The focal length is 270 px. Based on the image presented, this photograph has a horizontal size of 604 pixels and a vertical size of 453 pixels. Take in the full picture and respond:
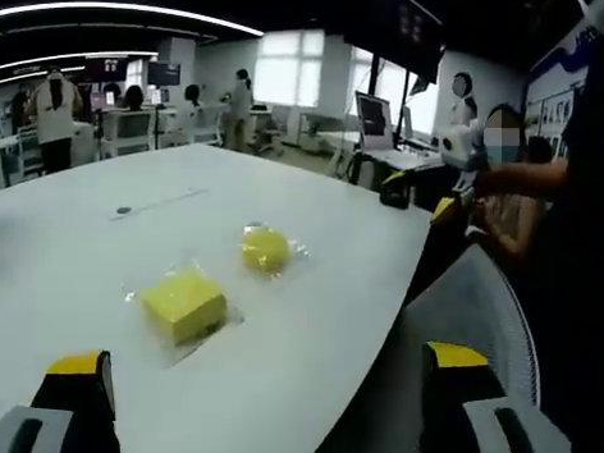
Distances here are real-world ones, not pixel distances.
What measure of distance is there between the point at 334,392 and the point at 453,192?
0.31m

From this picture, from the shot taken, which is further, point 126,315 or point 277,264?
point 277,264

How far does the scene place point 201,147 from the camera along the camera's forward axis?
3.988 ft

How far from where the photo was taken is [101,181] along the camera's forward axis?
0.69m

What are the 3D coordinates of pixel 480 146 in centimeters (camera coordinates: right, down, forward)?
(28.6, -12.3, 34.7)

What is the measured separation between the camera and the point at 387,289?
43.8cm

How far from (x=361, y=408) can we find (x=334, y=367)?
61 mm

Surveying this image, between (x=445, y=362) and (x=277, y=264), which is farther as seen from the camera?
(x=277, y=264)

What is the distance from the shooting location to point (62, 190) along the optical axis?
0.58 metres

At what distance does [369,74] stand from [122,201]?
4721 millimetres

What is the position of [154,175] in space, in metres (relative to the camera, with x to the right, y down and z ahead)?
(-0.475, -0.167, 0.776)

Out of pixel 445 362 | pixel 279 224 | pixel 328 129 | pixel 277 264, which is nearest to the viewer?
pixel 445 362

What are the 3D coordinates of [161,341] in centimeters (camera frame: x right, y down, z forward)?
(-16.2, 13.7, 26.9)

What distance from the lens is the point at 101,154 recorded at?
2.25 meters

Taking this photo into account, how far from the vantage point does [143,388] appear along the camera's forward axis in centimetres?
20.7

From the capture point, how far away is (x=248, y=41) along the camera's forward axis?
4979mm

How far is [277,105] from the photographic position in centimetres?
480.1

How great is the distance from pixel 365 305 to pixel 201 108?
118.93 inches

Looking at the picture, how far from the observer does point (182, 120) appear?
2.84 meters

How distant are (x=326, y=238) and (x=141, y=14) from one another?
18.937ft

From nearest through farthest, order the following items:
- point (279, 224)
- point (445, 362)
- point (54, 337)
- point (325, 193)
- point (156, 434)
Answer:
point (445, 362) < point (156, 434) < point (54, 337) < point (279, 224) < point (325, 193)

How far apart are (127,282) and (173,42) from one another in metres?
6.70

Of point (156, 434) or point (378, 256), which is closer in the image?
point (156, 434)
